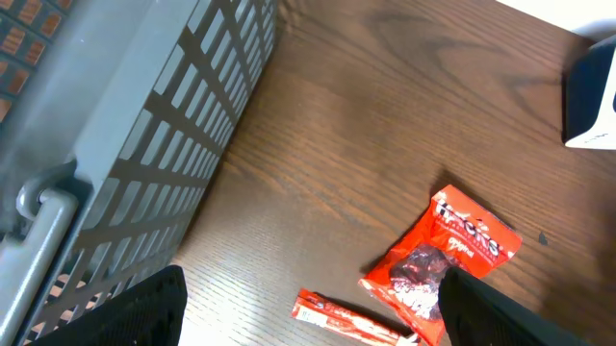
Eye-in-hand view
If air were blown at the grey plastic basket seen at (122, 116) from the outside inward toward the photo's middle, which way would the grey plastic basket seen at (122, 116) be pushed, right or left?

Right

In a selfie-style mirrored version of this photo, is the grey plastic basket seen at (122, 116) on the right side?

Yes

Want the red snack bag seen at (458, 236) farther from the image centre? Push it from which side, right or left?

Left

